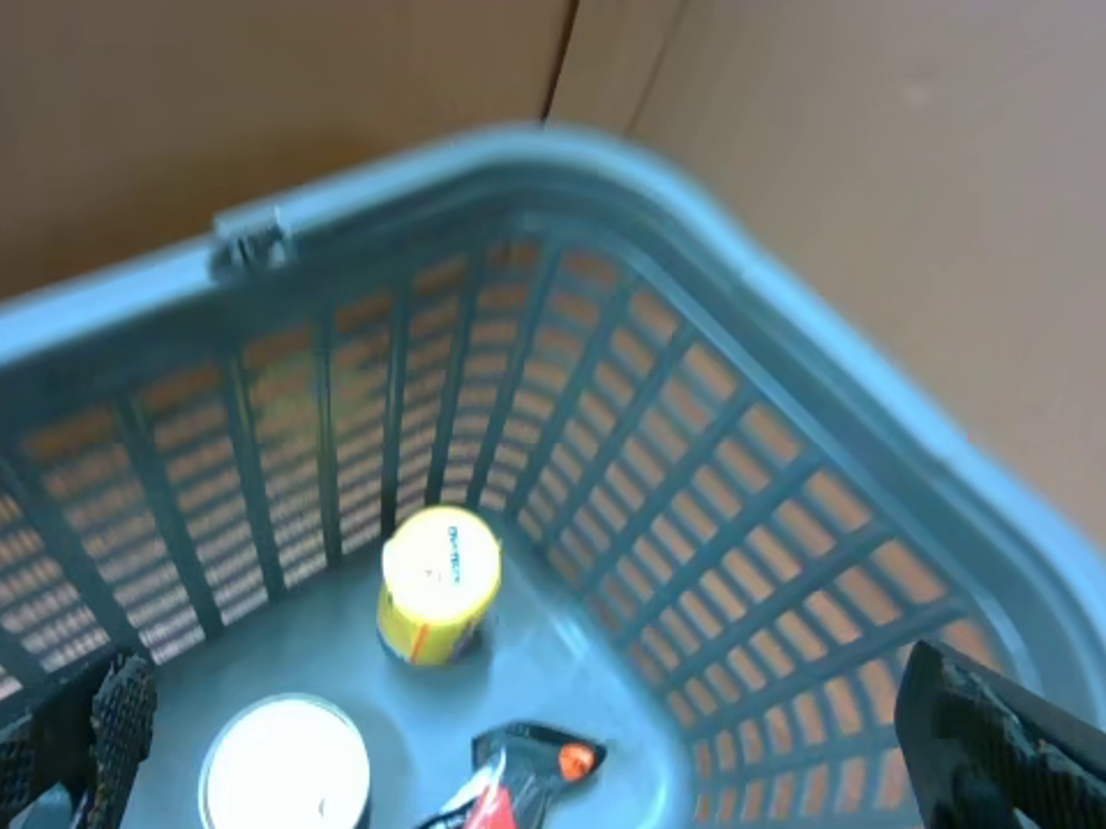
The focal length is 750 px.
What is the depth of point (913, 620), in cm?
27.7
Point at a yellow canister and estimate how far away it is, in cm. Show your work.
Location: (439, 555)
Edges: (384, 581), (497, 590)
Apparent size = √((497 − 384)² + (590 − 581)²) = 113 px
True size ≈ 5.4 cm
Distance from the camera = focal length × true size ÷ apparent size = 750 × 5.4 ÷ 113 = 35.8 cm
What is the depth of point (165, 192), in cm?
42.8
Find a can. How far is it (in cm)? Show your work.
Location: (285, 772)
Edges: (204, 763), (368, 763)
Apparent size = 368 − 204 = 164 px
True size ≈ 7.4 cm
Distance from the camera = focal length × true size ÷ apparent size = 750 × 7.4 ÷ 164 = 33.8 cm
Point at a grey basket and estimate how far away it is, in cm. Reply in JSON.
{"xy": [490, 331], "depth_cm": 35.2}
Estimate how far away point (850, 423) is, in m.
0.270
